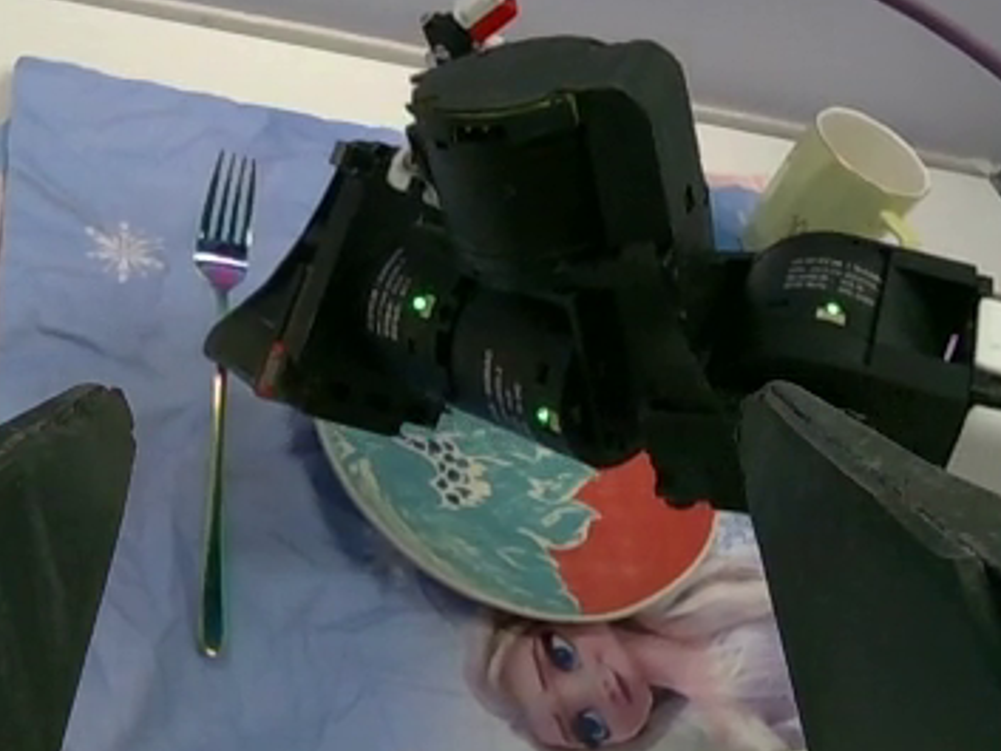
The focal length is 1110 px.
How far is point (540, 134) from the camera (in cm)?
27.9
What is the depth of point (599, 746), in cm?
45.4
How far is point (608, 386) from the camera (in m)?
0.315
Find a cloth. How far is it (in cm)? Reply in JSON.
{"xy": [367, 687], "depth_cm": 43.5}
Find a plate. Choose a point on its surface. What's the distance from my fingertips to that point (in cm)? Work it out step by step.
Where the fingertips would meet: pixel (434, 398), depth ≈ 14.9 cm
Plate: pixel (543, 537), depth ≈ 51.7 cm
Ahead = object depth - fingertip depth = 51.7 - 14.9 = 36.8 cm
Right of the fingertips ≈ 3.6 cm
Down from the fingertips ≈ 10.5 cm
Straight-line distance = √(ahead² + right² + down²) = √(36.8² + 3.6² + 10.5²) = 38.4 cm
